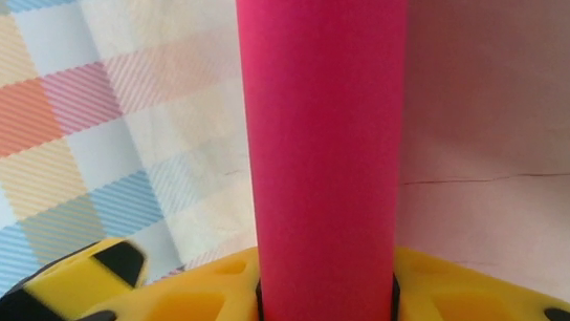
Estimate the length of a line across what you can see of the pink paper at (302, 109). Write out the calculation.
Physical size ≈ 2.1 cm
Endpoints: (246, 109), (400, 109)
Size in pixels = 400 - 246 = 154 px
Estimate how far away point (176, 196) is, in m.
0.466
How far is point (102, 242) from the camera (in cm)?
22.6
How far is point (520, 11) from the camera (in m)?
0.089
